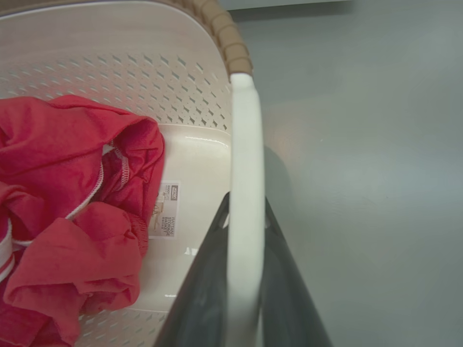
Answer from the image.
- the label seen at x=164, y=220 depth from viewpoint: 215 mm.
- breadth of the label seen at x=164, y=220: 22 mm.
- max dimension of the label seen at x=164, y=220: 52 mm.
